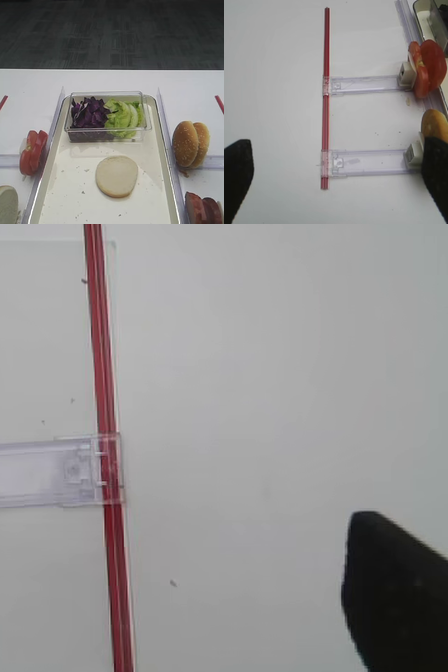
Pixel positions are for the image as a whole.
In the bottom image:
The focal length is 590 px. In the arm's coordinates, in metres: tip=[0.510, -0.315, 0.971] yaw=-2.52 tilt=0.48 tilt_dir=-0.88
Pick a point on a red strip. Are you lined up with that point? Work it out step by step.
Red strip: at (106, 485)
Spot straight below the gripper: (152, 489)
Gap right in the image ≈ -0.026 m
Gap up in the image ≈ 0.001 m
Image right, in the arm's axes = (cos(yaw), sin(yaw)) = (cos(-2.52), sin(-2.52)) = (-0.813, -0.582)
Image up, in the arm's axes = (-sin(yaw), cos(yaw)) = (0.582, -0.813)
Move = gap right × image right + gap up × image up = -0.026 × (-0.813, -0.582) + 0.001 × (0.582, -0.813) = (0.022, 0.014) m
Target = tip + move = (0.510, -0.315) + (0.022, 0.014) = (0.532, -0.301) m
Distance to move = √(0.022² + 0.014²) = 0.026 m
Lined up (within 0.02 m)? 0.026 ≥ 0.02, so no
